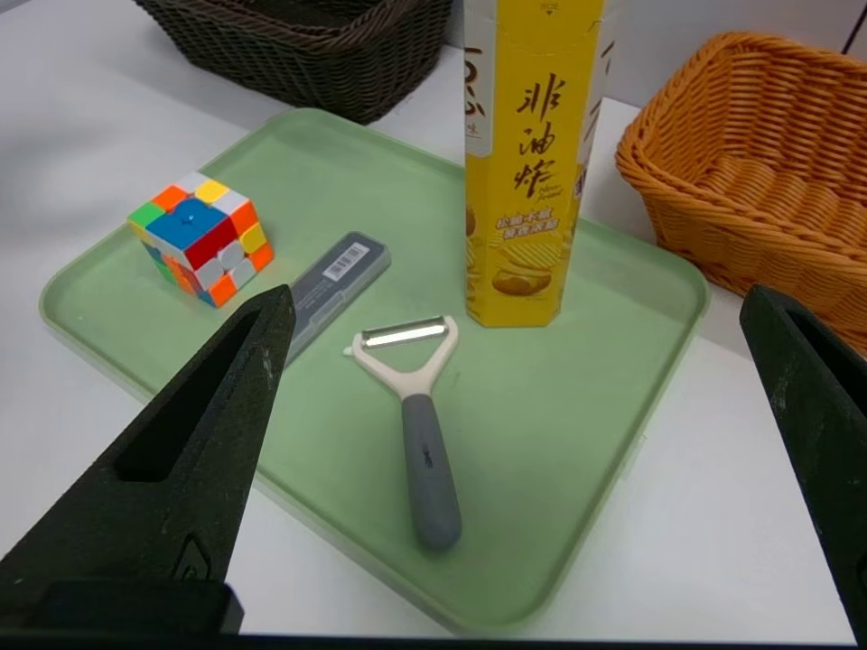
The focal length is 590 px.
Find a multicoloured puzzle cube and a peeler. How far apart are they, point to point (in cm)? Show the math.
Multicoloured puzzle cube: pixel (197, 228), depth ≈ 35.4 cm
Peeler: pixel (434, 504), depth ≈ 28.4 cm
Difference across the image ≈ 20.8 cm
Depth difference = 35.4 - 28.4 = 7.0 cm
Distance = sqrt(difference across the image^2 + depth difference^2) = sqrt(20.8^2 + 7.0^2) = 21.9 cm
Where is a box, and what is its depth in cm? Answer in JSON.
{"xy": [538, 43], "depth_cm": 21.9}
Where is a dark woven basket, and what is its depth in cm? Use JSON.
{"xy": [338, 55], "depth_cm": 42.3}
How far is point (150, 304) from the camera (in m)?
0.392
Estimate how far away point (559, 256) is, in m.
0.318
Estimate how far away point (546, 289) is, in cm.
34.0
